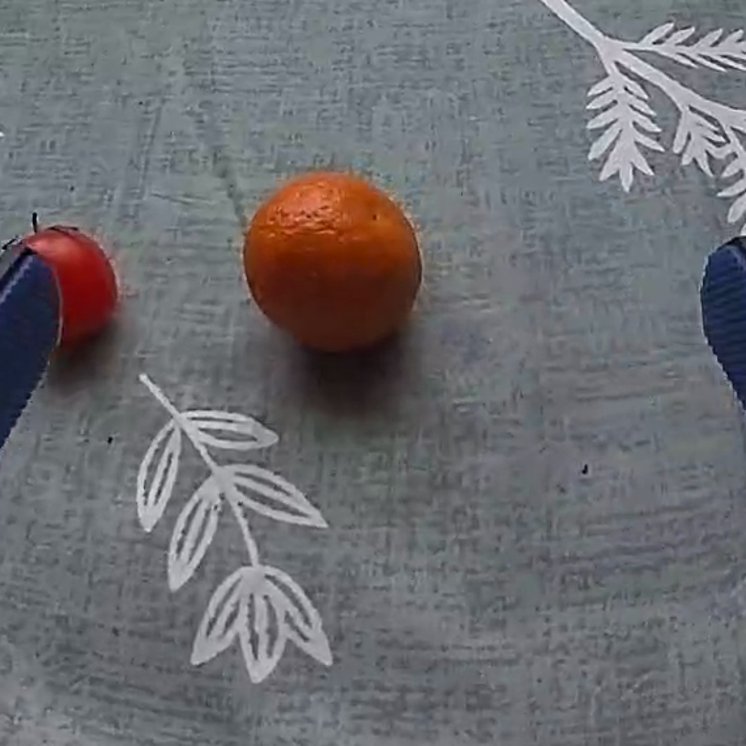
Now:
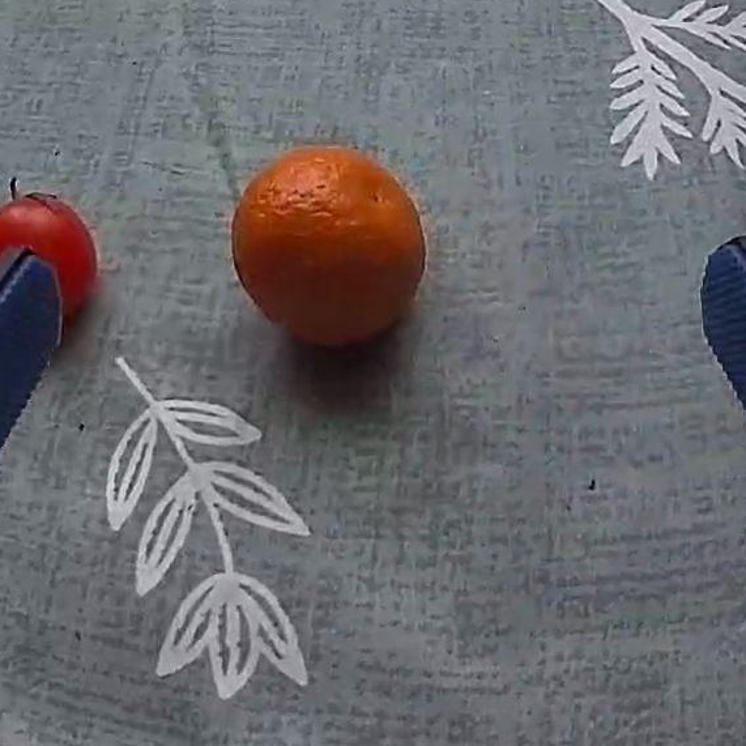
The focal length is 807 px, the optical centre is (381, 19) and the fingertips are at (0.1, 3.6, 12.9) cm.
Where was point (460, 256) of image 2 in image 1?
[453, 268]
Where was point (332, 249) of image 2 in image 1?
[337, 264]
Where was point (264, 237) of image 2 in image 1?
[274, 255]
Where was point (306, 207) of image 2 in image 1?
[312, 226]
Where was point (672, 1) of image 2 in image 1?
[642, 26]
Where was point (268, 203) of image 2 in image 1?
[276, 224]
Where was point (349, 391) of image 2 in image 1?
[356, 394]
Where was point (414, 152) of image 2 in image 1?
[406, 175]
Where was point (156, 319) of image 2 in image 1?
[174, 338]
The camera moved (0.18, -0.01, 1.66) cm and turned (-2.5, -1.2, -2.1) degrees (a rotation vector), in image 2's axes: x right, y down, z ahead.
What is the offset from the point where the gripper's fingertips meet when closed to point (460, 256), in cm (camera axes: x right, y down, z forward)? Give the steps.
In image 1: (453, 268)
Lens distortion: too large to triangulate
Estimated depth: about 17.4 cm
Right of the camera: about 1.8 cm
Down from the camera: about 5.3 cm
Offset = (right, down, depth) - fingertips = (1.8, 5.3, 17.4) - (0.1, 3.6, 12.9) = (1.7, 1.7, 4.5) cm
Between the fingers? no
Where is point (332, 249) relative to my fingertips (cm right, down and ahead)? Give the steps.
In image 1: (337, 264)
Lens distortion: too large to triangulate
Estimated depth: about 14.5 cm
Right of the camera: about -0.9 cm
Down from the camera: about 4.3 cm
Offset = (right, down, depth) - fingertips = (-0.9, 4.3, 14.5) - (0.1, 3.6, 12.9) = (-1.0, 0.7, 1.6) cm
Between the fingers? maybe
